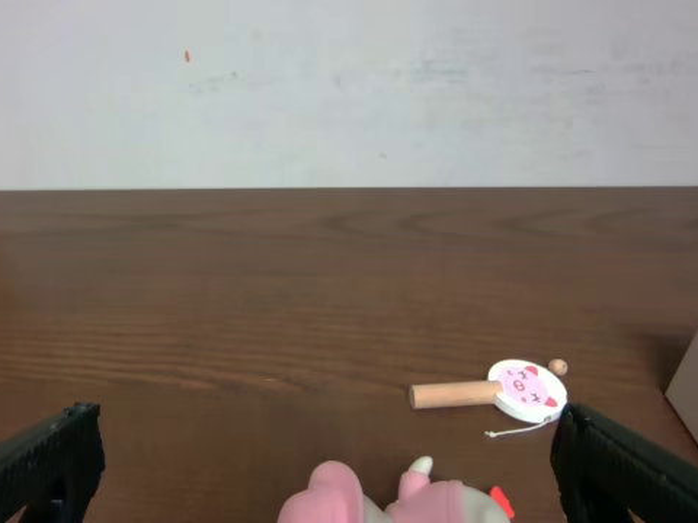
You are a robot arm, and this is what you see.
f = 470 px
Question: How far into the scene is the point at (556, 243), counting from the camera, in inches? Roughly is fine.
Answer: 19 in.

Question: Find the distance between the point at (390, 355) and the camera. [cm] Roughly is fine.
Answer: 35 cm.

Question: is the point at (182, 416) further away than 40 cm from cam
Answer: Nope.

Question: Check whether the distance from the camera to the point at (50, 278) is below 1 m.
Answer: Yep.

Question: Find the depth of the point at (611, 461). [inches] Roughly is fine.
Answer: 3 in.

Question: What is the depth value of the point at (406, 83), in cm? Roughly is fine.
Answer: 54 cm.

